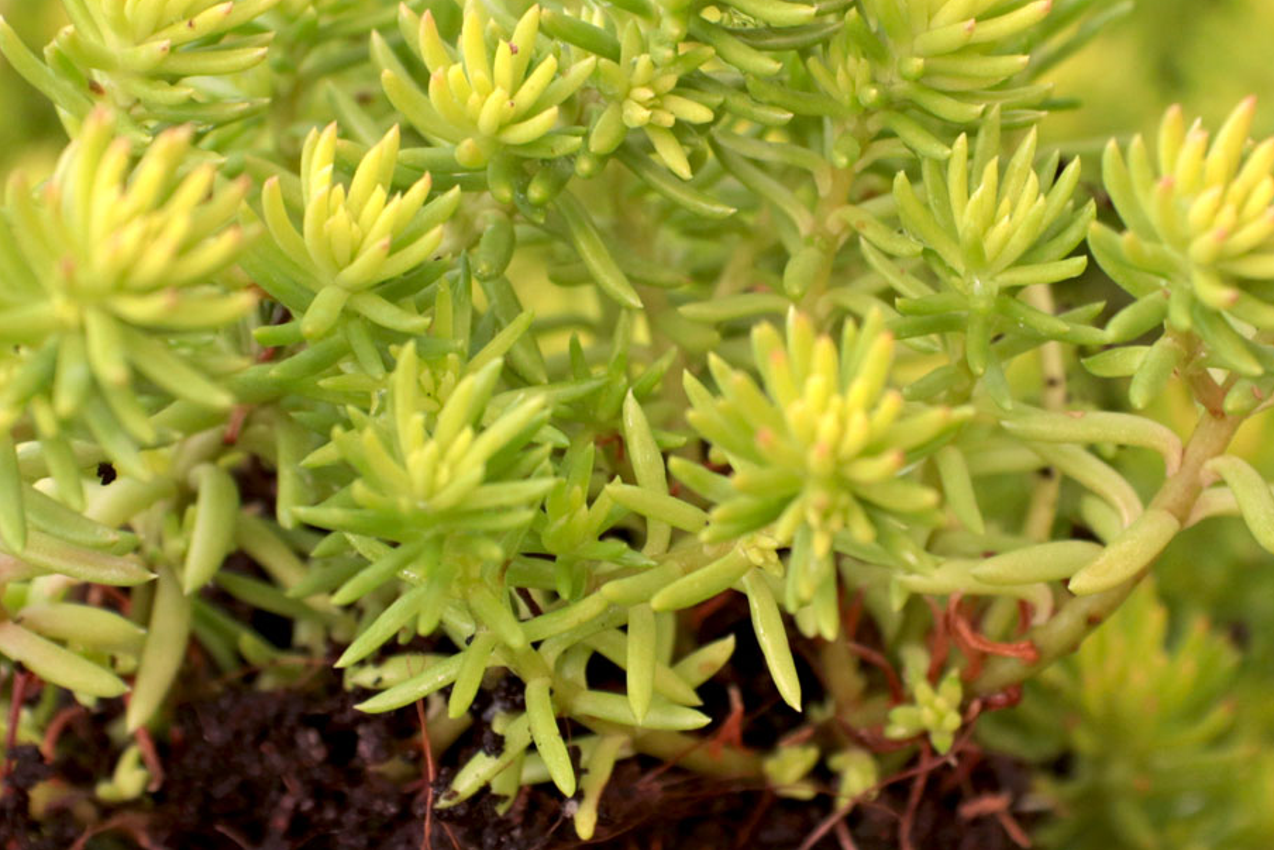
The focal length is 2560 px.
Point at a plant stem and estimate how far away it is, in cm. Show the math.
Pixel: (1114, 598)
Opposite edges: (982, 694), (1240, 419)
Span in pixels = sqrt((1240 - 982)^2 + (694 - 419)^2) = 377 px
Real span: about 3.2 cm
Depth = focal length * real span / span in pixels = 2560 * 3.2 / 377 = 21.7 cm
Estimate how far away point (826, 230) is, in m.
0.220
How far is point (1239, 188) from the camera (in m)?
0.191
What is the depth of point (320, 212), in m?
0.199
